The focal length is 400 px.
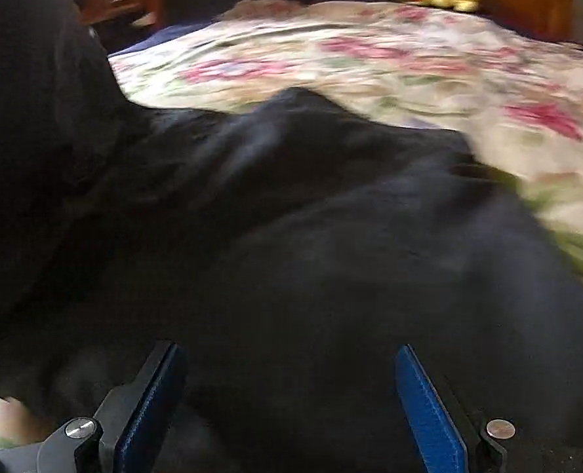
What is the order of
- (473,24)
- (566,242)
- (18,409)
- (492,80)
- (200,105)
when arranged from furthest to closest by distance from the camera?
(473,24), (492,80), (200,105), (566,242), (18,409)

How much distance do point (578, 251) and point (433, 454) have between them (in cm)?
25.9

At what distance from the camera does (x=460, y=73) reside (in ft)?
2.299

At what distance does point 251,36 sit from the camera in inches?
37.12

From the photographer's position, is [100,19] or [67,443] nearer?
[67,443]

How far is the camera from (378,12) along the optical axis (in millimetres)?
1279

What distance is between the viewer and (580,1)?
124.0 centimetres

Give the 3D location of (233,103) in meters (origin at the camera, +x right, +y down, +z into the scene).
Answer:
(-0.075, -0.174, 0.506)

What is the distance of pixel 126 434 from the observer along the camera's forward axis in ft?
0.230

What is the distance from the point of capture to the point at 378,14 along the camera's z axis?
1.268m

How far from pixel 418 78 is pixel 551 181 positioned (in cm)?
36.6

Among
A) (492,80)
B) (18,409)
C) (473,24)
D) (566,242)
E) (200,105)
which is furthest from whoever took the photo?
(473,24)

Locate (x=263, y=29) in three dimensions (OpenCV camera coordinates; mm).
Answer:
(-81, -611, 1080)

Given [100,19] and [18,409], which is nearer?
[18,409]

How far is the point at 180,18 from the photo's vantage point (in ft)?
4.037

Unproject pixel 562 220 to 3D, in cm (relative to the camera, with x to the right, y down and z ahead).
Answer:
(22.8, -1.5, 28.6)

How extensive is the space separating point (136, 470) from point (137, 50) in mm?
1066

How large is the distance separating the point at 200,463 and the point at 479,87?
2.285 feet

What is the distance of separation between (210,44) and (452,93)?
58.3 cm

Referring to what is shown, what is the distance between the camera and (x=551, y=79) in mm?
758

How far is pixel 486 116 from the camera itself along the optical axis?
486mm

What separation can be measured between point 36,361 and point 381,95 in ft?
1.720

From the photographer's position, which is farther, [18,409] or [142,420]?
[18,409]
